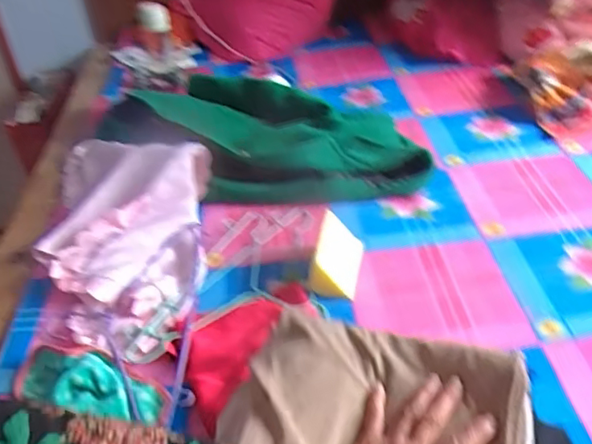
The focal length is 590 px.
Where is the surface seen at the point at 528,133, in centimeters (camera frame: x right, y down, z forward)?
(49.1, -18.6, 124.5)

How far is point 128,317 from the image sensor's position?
916mm

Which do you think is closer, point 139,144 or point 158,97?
point 139,144

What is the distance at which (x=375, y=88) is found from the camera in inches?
59.13

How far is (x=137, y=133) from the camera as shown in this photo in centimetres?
126.5

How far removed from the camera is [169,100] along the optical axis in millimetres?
1516

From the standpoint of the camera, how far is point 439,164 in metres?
1.179

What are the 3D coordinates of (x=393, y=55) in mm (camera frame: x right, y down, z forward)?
(296, -503, 1781)

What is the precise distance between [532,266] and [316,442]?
569mm

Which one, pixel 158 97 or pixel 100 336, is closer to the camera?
pixel 100 336

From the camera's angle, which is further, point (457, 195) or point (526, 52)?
point (526, 52)

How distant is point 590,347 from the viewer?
0.819 metres

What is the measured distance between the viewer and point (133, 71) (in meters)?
1.828

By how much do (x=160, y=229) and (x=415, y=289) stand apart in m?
0.473

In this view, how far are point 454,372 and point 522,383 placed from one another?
0.064 metres

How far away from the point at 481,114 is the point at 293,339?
3.080ft

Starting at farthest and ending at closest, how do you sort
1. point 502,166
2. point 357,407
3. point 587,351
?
point 502,166 → point 587,351 → point 357,407

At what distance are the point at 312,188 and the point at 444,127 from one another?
16.33 inches

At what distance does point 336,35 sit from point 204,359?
120.4 cm

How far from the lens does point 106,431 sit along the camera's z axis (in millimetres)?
374

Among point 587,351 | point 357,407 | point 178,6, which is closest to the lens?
point 357,407

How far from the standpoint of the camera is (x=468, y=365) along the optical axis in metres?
0.570

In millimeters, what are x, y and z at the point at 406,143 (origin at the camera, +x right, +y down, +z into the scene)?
(218, -154, 1159)
